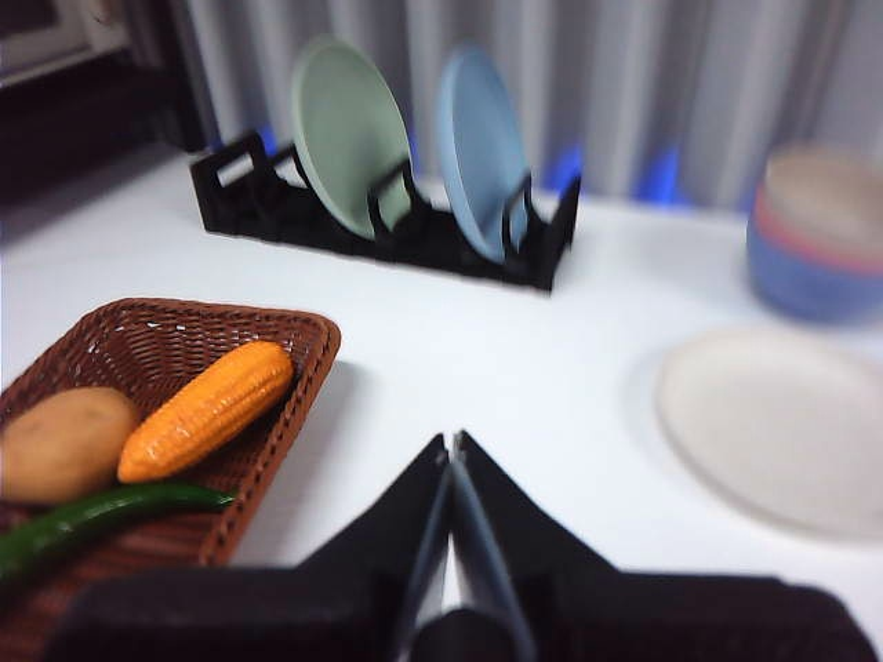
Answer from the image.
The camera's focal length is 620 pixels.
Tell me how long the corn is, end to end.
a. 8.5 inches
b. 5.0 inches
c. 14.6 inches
b.
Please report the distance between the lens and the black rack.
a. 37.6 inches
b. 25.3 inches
b.
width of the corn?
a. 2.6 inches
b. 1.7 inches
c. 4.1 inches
b.
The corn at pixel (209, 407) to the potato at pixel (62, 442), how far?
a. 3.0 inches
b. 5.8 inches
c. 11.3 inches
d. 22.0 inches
a.
